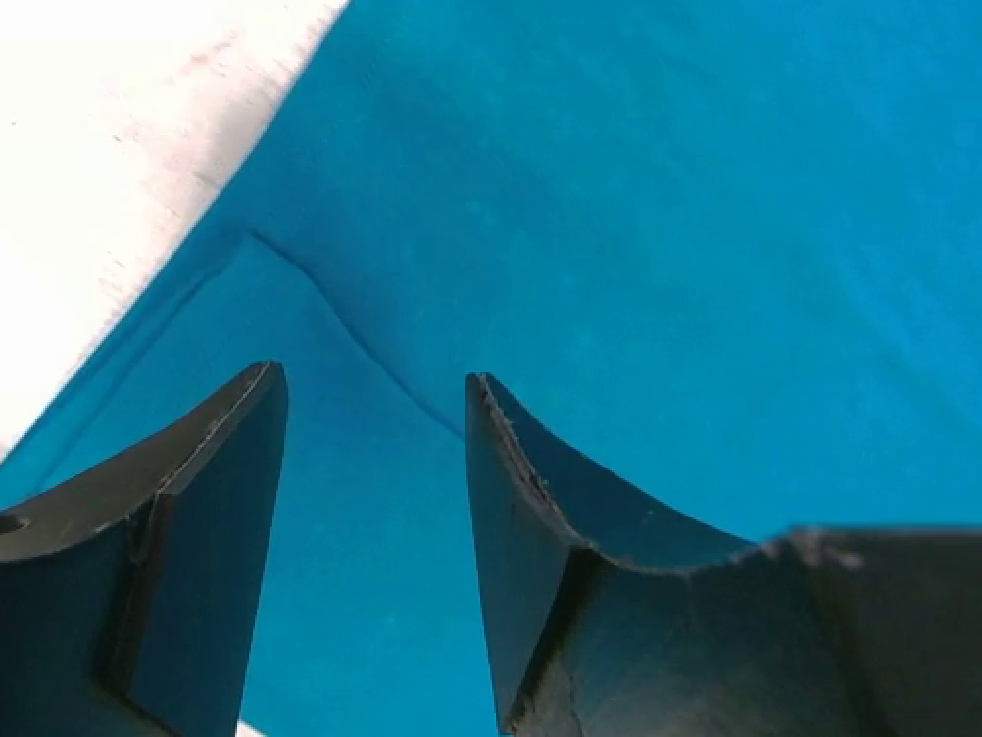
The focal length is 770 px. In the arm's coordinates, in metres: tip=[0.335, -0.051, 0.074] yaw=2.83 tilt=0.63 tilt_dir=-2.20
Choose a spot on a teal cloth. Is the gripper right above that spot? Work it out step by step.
Teal cloth: at (651, 142)
Going straight down, the gripper lands at: (332, 298)
Offset right in the picture: about 0.089 m
Offset up in the picture: about 0.040 m
Picture right, in the arm's axes = (cos(yaw), sin(yaw)) = (cos(2.83), sin(2.83)) = (-0.952, 0.307)
Picture up, in the arm's axes = (-sin(yaw), cos(yaw)) = (-0.307, -0.952)
Move = offset right * picture right + offset up * picture up = 0.089 * (-0.952, 0.307) + 0.040 * (-0.307, -0.952) = (-0.097, -0.011) m
Target = tip + move = (0.335, -0.051) + (-0.097, -0.011) = (0.238, -0.062) m
Length of the move = sqrt((-0.097)^2 + (-0.011)^2) = 0.098 m
Lined up (within 0.02 m)? 0.098 >= 0.02, so no
